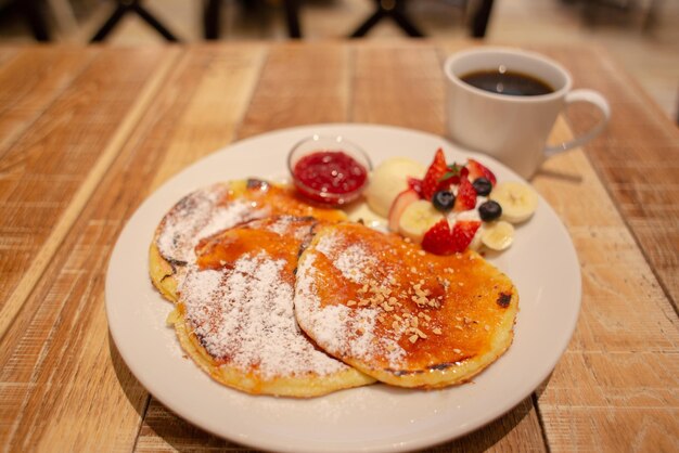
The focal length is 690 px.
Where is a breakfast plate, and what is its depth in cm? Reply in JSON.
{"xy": [362, 404], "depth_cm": 35.0}
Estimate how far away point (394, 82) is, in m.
0.629
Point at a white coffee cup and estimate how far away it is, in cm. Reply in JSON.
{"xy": [513, 113], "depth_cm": 47.9}
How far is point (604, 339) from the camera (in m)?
0.398
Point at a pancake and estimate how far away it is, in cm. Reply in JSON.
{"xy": [402, 306], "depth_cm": 38.5}
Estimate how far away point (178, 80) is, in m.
0.629
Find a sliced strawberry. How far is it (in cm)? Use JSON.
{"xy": [449, 236], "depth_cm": 42.8}
